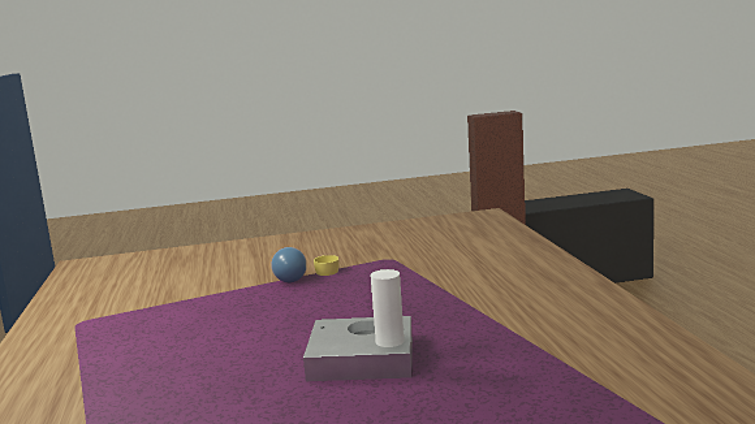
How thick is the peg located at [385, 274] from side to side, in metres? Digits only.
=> 0.027
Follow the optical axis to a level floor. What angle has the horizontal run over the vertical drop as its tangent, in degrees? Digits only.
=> 76
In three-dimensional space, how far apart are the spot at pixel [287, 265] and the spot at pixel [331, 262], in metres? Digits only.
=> 0.065
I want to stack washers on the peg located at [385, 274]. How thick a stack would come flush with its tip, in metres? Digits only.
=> 0.067
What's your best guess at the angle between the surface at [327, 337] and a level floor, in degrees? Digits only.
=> 0
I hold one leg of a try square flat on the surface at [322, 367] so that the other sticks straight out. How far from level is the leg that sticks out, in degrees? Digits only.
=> 0
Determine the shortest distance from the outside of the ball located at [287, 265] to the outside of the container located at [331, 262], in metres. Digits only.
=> 0.015
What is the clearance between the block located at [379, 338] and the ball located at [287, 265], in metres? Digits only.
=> 0.178
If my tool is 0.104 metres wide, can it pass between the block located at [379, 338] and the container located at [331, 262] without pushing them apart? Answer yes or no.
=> yes
